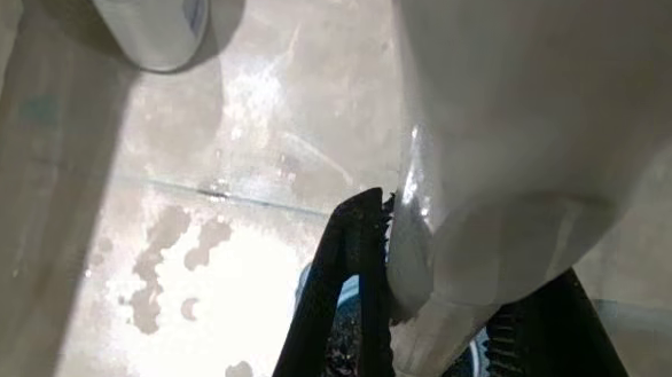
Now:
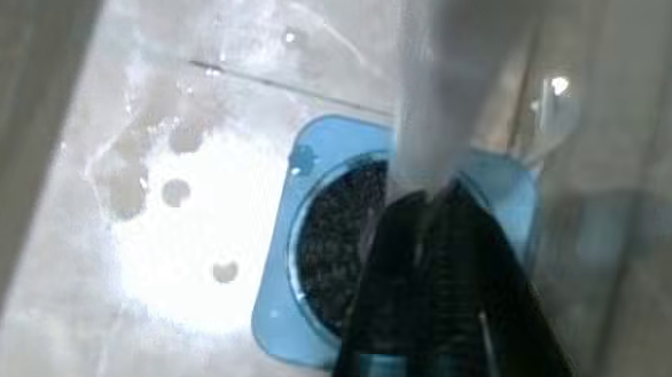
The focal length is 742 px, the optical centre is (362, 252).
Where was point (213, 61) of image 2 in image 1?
[217, 189]
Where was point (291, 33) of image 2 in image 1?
[285, 160]
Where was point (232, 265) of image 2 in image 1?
[244, 366]
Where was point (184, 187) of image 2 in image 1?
[198, 302]
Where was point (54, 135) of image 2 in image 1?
[80, 264]
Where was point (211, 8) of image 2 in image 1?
[213, 143]
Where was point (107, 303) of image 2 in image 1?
out of view
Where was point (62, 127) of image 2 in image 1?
[87, 257]
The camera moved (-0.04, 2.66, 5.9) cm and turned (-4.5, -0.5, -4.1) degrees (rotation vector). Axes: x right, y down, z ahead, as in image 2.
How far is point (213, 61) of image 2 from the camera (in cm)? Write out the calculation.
In image 1: (217, 189)
Lens distortion: small
Without the rotation = (217, 189) rotated by (4.5, 0.5, 4.1) degrees = (229, 120)
Disparity in y = 120 - 61 = 59 px
Pixels from centre = 120 - 252 = -132 px
Depth = (focal length · move down - pixels from centre · move ahead) / disparity = (742 · 2.66 - (-132) · 5.9) / 59 = (1973.72 - (-778.8)) / 59 = 2752.52 / 59 = 46.7 cm
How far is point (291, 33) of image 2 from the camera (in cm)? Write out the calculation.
In image 1: (285, 160)
Lens distortion: small
Without the rotation = (285, 160) rotated by (4.5, 0.5, 4.1) degrees = (300, 95)
Disparity in y = 95 - 33 = 62 px
Pixels from centre = 95 - 252 = -157 px
Depth = (focal length · move down - pixels from centre · move ahead) / disparity = (742 · 2.66 - (-157) · 5.9) / 62 = (1973.72 - (-926.3)) / 62 = 2900.02 / 62 = 46.8 cm
